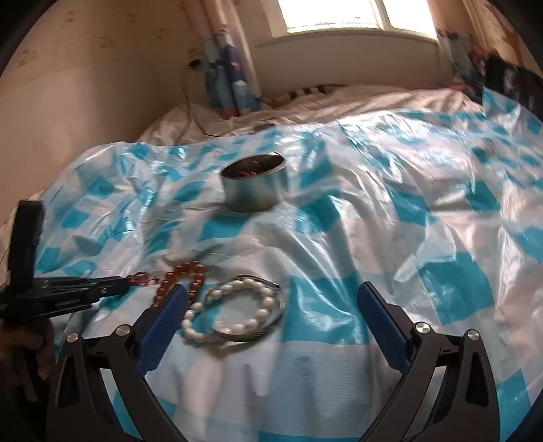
- Depth-wise, the point at 404,136 or the point at 188,86: which comes first?
= point at 404,136
- Please compare the point at 326,351 and the point at 196,341 and say which is nearer to the camera.
= point at 326,351
- Between the point at 196,341 and the point at 326,351, what's the distance (meters)? A rough figure will do.
= 0.09
